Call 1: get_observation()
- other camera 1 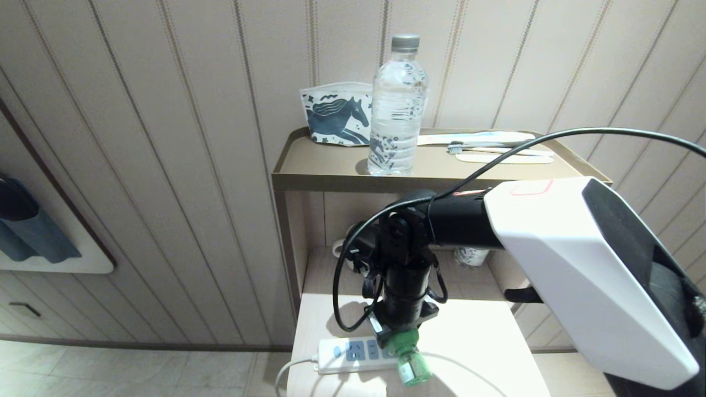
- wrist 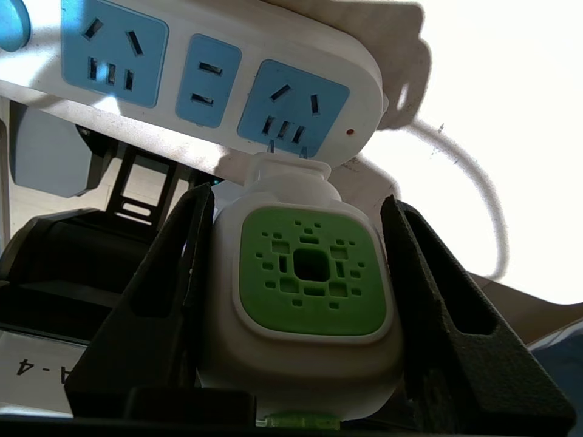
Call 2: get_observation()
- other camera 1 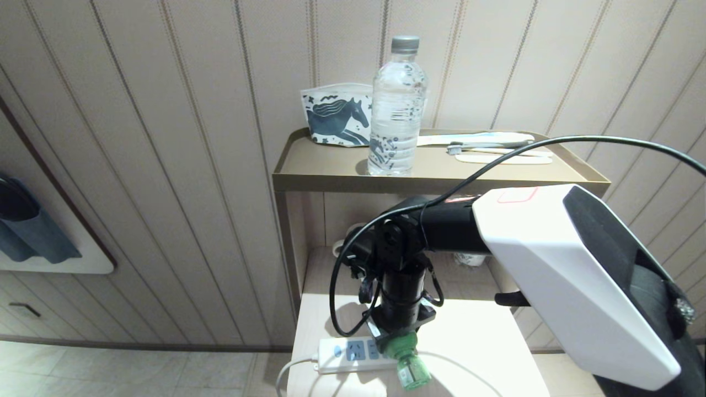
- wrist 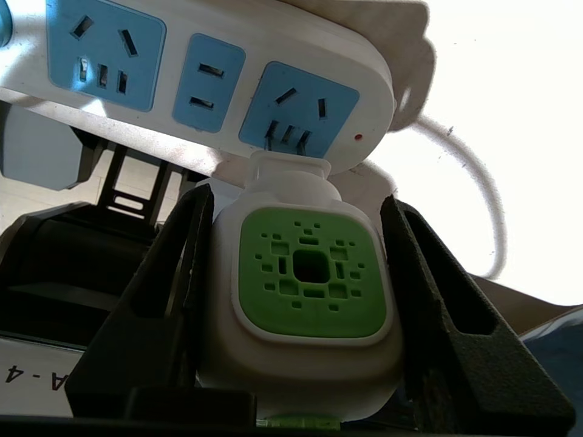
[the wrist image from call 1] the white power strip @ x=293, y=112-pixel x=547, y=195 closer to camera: the white power strip @ x=293, y=112
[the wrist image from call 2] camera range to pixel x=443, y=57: 7 inches
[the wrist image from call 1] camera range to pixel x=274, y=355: 3 inches
